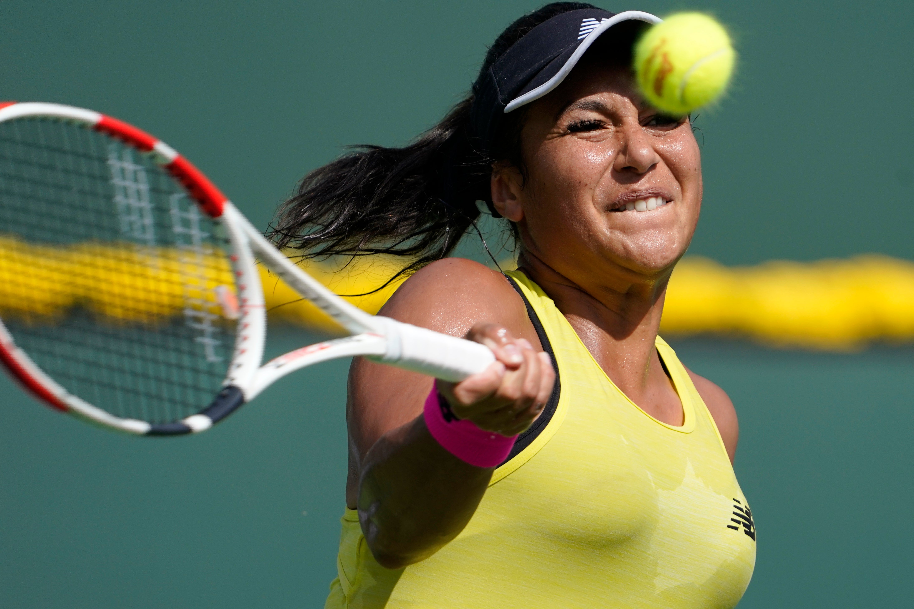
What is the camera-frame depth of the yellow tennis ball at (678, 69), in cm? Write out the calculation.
Edge pixels: (683, 12), (683, 115)
True span parallel to the image plane: about 8.0 cm
Span in the image = 115 - 12 = 103 px
Focal length: about 11410 px
Depth = focal length * true span / span in the image = 11410 * 8.0 / 103 = 886.2 cm
